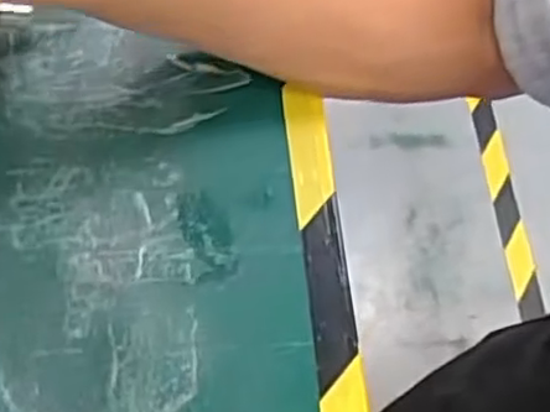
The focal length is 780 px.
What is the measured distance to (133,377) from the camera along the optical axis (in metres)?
0.315

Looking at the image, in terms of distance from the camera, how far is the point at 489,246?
1210 millimetres

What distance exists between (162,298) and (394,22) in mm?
168

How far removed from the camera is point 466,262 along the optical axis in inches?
46.94

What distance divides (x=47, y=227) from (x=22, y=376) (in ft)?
0.221

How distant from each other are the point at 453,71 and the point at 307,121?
7.6 centimetres

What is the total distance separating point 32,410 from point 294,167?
15.8 cm

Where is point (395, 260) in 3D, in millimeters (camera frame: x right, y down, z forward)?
(173, 79, 1171)

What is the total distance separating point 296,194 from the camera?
364 millimetres

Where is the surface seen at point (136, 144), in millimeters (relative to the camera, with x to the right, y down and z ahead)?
(-66, -29, 366)

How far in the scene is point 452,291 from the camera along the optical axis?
1179mm

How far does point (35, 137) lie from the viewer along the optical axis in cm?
36.1

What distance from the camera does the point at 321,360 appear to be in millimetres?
333

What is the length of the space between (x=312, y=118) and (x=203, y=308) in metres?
0.112

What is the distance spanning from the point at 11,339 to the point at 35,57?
146mm

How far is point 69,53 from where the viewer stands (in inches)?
15.15

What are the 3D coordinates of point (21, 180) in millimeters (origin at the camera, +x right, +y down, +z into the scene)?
(-117, -12, 350)

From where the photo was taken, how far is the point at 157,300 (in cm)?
33.3
